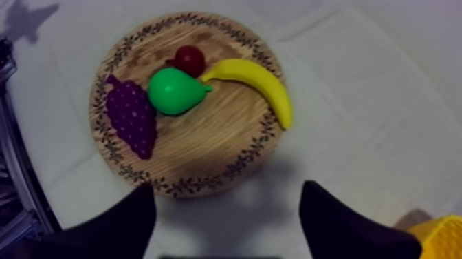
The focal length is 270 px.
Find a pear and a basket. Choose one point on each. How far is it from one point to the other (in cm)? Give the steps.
Pear: pixel (175, 91), depth ≈ 34.6 cm
Basket: pixel (441, 237), depth ≈ 32.0 cm
Gap across the image ≈ 47.4 cm
Depth gap = 34.6 - 32.0 = 2.6 cm
Straight-line distance = √(gap across the image² + depth gap²) = √(47.4² + 2.6²) = 47.5 cm
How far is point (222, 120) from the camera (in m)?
0.39
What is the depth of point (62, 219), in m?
0.33
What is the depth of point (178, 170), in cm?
35.8
